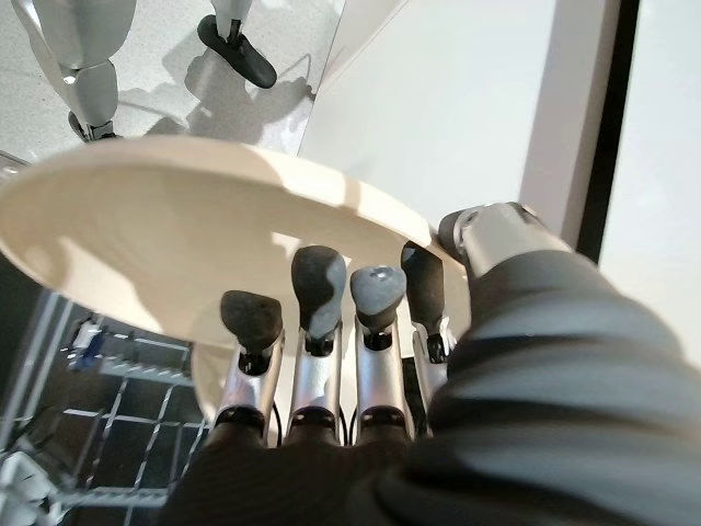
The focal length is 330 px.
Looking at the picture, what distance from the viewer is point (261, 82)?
0.710 m

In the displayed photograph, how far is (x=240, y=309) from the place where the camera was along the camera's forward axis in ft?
0.320

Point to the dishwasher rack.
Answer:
[77, 439]

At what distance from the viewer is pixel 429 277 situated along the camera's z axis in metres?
0.108

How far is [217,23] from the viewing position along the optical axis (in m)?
0.663

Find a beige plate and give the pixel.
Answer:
(176, 237)
